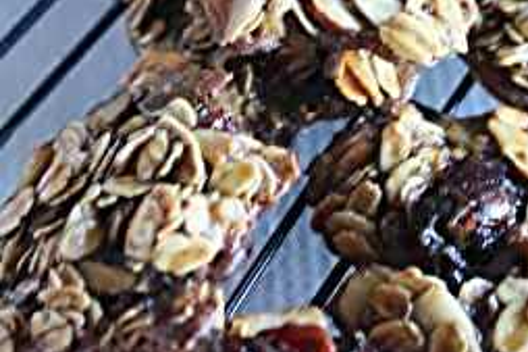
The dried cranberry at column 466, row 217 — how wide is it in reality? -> About 16 millimeters.
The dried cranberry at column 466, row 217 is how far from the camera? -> About 381 millimeters.
